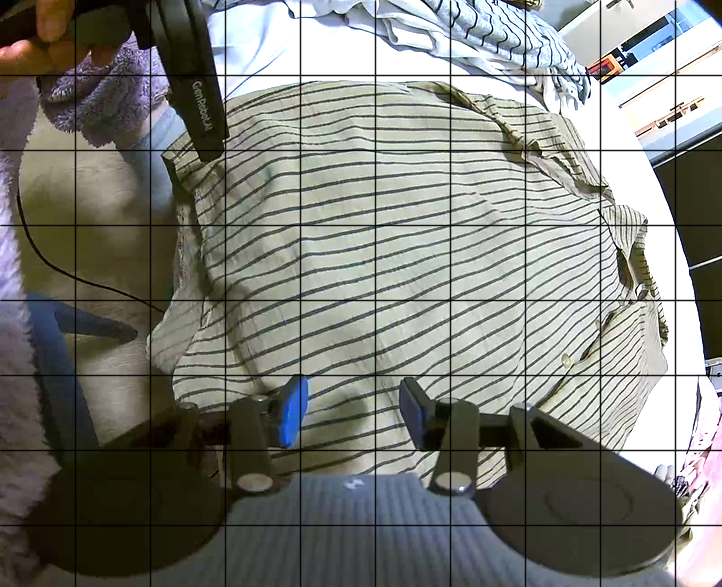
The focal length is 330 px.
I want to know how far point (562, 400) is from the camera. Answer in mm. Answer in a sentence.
Point (562, 400) sits about 269 millimeters away.
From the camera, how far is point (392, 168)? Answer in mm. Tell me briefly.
Roughly 255 millimeters from the viewpoint.
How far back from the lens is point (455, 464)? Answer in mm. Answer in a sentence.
That's 61 millimeters.
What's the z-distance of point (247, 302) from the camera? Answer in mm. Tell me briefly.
About 196 millimeters.
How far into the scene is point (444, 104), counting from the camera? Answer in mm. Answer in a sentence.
It's 301 millimeters away.
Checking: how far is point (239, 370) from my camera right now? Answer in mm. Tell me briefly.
Close to 193 millimeters.
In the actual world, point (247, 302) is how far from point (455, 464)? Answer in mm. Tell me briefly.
Close to 164 millimeters.
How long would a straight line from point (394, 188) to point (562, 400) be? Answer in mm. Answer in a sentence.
That's roughly 245 millimeters.
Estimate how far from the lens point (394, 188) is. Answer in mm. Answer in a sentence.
It's roughly 250 millimeters from the lens.
